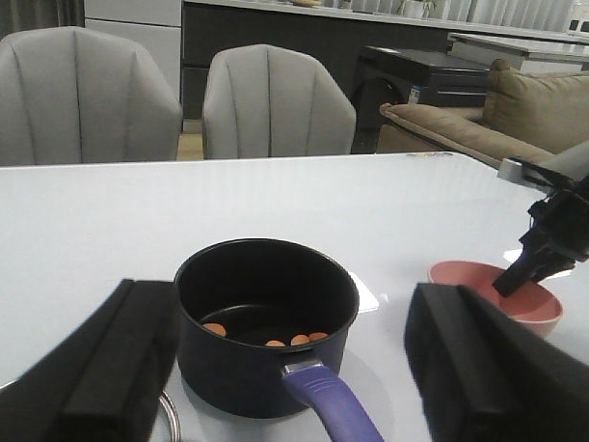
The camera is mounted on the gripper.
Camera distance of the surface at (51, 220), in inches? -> ~26.0 inches
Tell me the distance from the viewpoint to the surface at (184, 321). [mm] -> ~395 millimeters
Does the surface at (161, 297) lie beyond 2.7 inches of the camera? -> yep
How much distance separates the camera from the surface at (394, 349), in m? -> ~0.506 meters
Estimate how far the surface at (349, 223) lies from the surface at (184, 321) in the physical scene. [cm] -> ~41.9 centimeters
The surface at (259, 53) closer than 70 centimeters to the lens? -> nope
